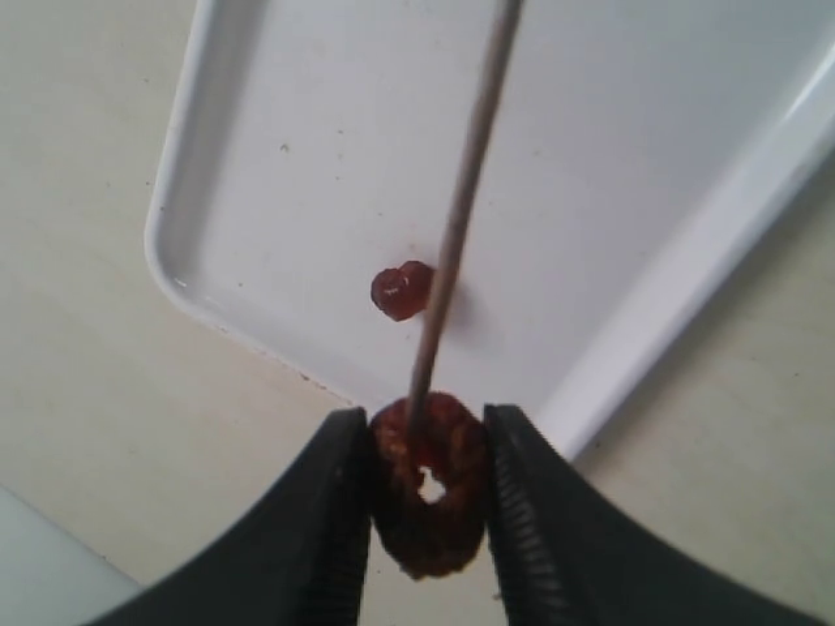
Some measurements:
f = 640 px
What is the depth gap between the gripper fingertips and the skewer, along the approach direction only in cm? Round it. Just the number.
12

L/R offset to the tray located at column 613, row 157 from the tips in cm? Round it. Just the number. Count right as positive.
6

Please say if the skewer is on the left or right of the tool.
right

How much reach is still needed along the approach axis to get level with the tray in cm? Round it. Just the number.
10

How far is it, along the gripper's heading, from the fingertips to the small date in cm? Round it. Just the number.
11

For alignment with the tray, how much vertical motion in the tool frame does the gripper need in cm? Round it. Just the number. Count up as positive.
4

